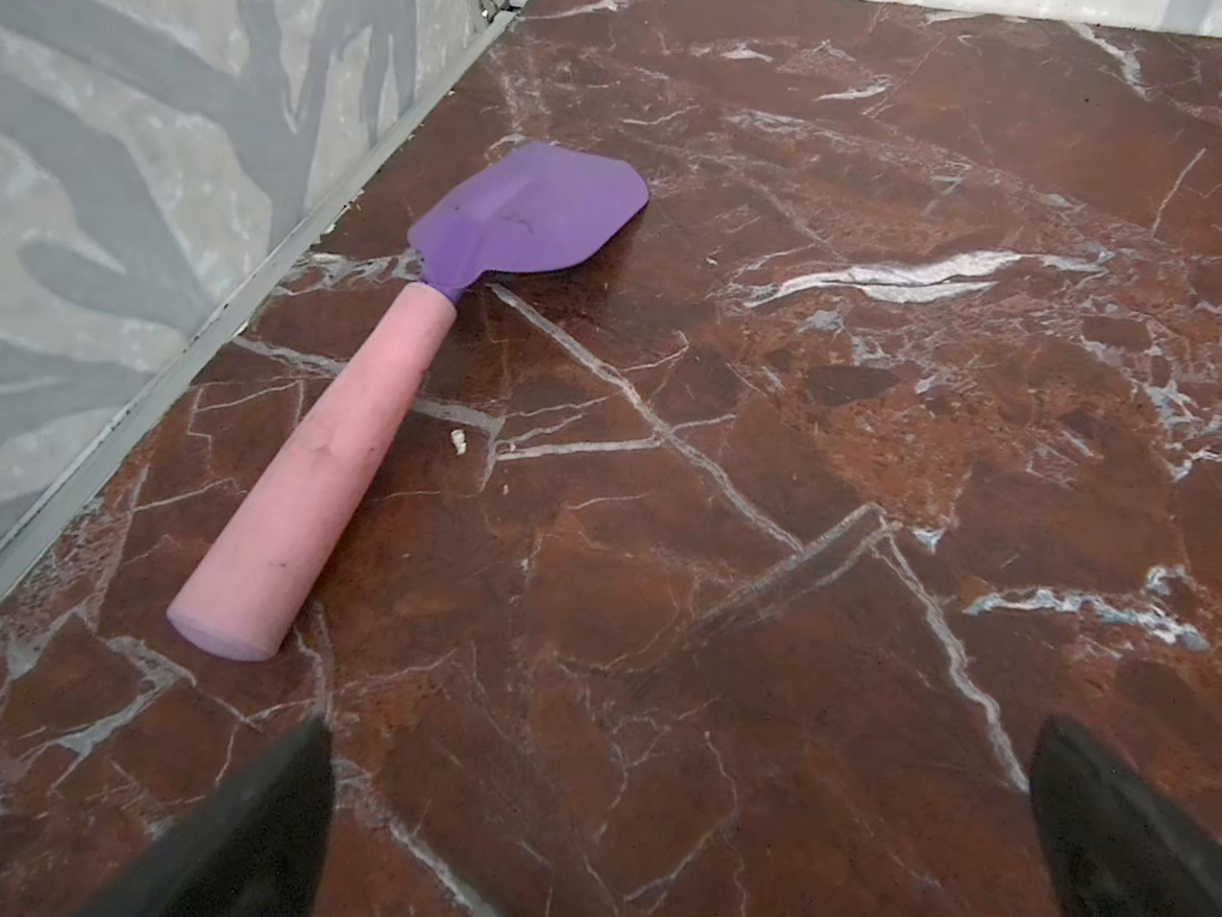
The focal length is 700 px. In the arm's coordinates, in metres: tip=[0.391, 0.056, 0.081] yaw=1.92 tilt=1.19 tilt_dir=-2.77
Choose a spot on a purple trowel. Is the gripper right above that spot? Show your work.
Purple trowel: at (533, 215)
Spot straight below the gripper: (692, 863)
Error right in the image ≈ -0.050 m
Error up in the image ≈ 0.173 m
Image right, in the arm's axes = (cos(yaw), sin(yaw)) = (cos(1.92), sin(1.92)) = (-0.342, 0.940)
Image up, in the arm's axes = (-sin(yaw), cos(yaw)) = (-0.940, -0.342)
Move = error right × image right + error up × image up = -0.050 × (-0.342, 0.940) + 0.173 × (-0.940, -0.342) = (-0.146, -0.106) m
Target = tip + move = (0.391, 0.056) + (-0.146, -0.106) = (0.245, -0.050) m
Distance to move = √((-0.146)² + (-0.106)²) = 0.180 m
Lined up (within 0.02 m)? 0.180 ≥ 0.02, so no
